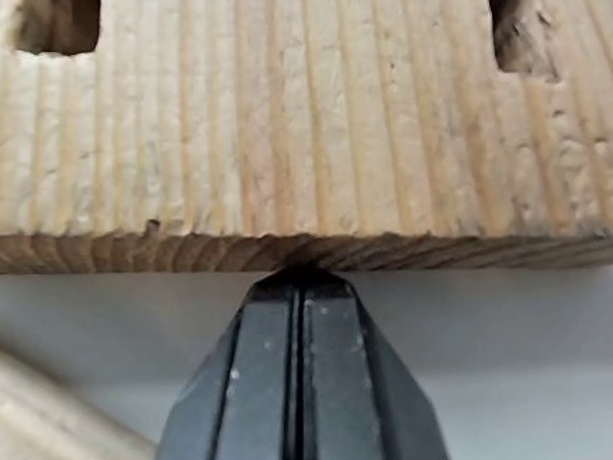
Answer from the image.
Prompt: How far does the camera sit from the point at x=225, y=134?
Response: 0.080 metres.

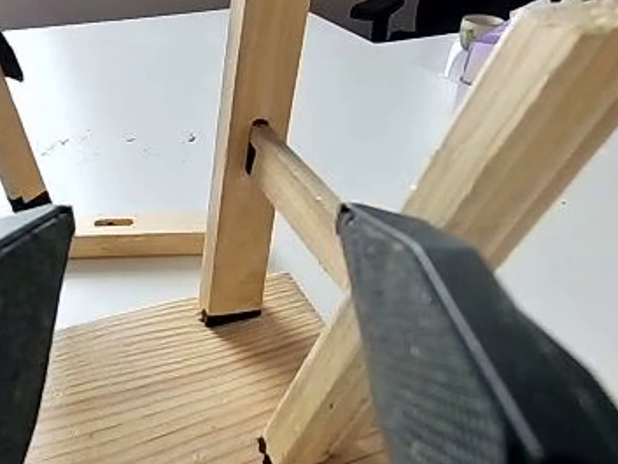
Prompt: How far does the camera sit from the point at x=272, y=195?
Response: 0.253 metres.

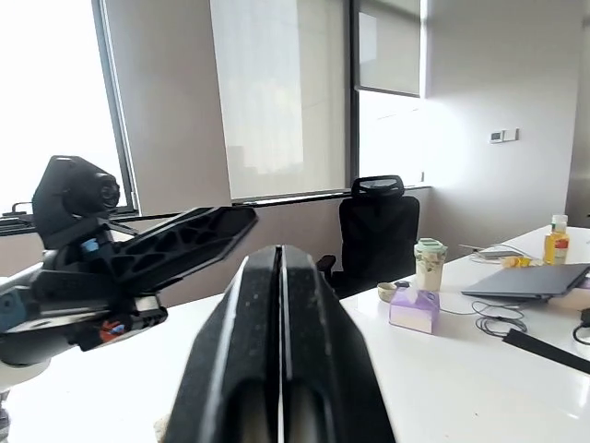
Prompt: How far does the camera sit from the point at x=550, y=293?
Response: 0.679 metres.

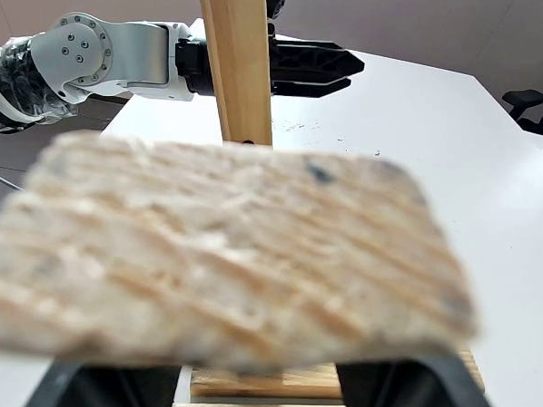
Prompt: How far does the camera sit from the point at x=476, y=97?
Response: 0.699 metres.

